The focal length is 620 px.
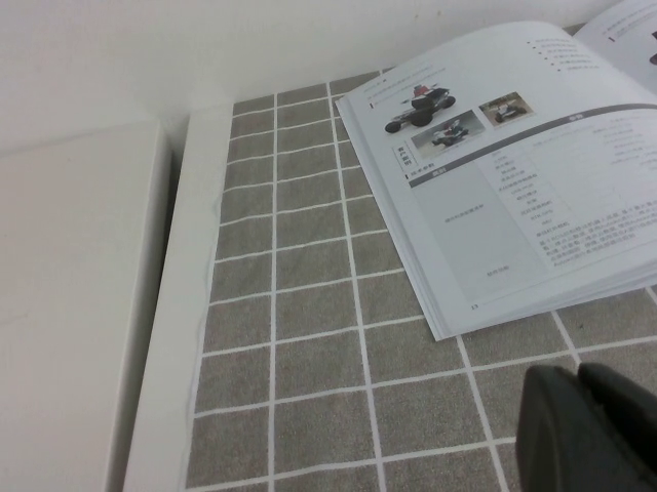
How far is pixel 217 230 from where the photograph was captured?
0.438m

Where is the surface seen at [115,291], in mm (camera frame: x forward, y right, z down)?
(410, -137, 25)

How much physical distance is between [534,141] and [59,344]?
32.4cm

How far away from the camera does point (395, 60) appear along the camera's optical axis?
22.26 inches

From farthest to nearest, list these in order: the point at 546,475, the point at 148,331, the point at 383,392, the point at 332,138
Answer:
the point at 332,138 → the point at 148,331 → the point at 383,392 → the point at 546,475

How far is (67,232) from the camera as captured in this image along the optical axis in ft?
1.554

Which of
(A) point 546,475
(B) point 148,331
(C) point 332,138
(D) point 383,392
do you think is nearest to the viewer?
(A) point 546,475

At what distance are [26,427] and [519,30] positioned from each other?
455mm

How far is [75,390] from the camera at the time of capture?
0.351 metres

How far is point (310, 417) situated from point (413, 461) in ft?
0.181

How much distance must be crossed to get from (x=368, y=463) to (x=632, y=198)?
207 millimetres

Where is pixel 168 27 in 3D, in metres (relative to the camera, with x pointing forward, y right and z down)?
(0.520, -0.129, -0.190)

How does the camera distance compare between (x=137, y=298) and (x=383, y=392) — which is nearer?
(x=383, y=392)

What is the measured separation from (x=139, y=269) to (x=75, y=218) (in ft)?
0.326

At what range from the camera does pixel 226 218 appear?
0.447m

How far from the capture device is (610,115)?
403mm

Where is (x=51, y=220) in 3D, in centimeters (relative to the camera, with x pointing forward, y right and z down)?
(49.1, -21.4, -2.6)

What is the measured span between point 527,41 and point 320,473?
377mm

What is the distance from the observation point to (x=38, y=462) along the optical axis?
318mm

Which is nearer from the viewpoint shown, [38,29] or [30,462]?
[30,462]

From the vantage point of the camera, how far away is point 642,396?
0.096 m

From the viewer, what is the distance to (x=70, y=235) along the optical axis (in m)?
0.470
